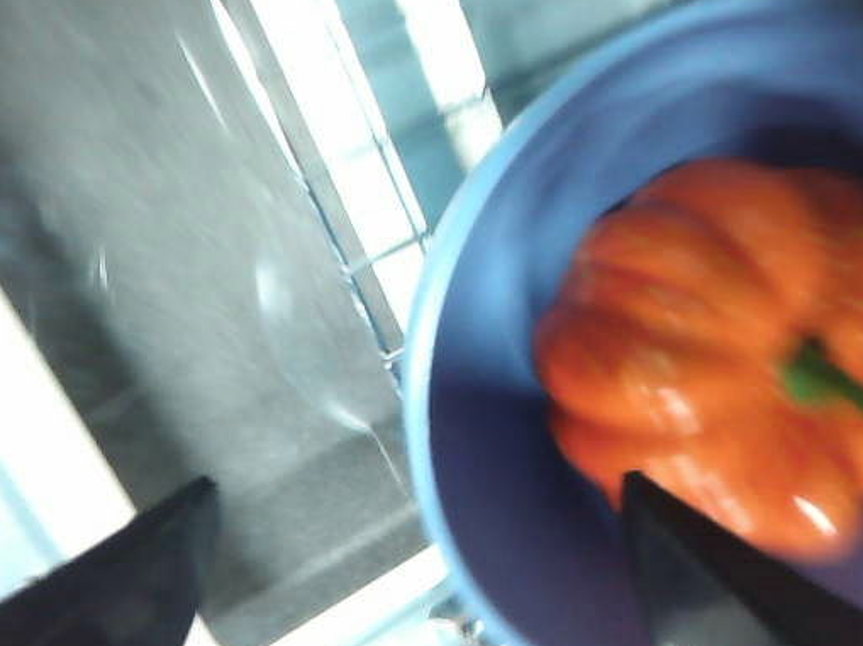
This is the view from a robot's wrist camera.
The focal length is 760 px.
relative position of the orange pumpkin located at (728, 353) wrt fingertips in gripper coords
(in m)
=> 0.068 to the right, 0.003 up, 0.052 forward
